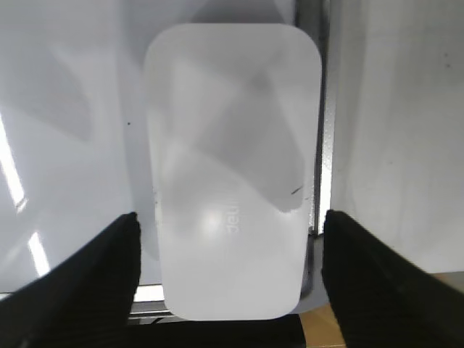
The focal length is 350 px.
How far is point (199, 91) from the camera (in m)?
0.136
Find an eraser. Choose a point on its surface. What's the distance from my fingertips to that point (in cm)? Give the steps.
Where the fingertips would meet: pixel (230, 235), depth ≈ 12.1 cm
Eraser: pixel (232, 170), depth ≈ 14.5 cm
Ahead = object depth − fingertip depth = 14.5 − 12.1 = 2.4 cm
Right of the fingertips ≈ 0.1 cm
Down from the fingertips ≈ -2.1 cm
Straight-line distance = √(ahead² + right² + down²) = √(2.4² + 0.1² + (-2.1)²) = 3.2 cm
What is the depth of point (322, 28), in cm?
15.4
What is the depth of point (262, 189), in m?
0.147
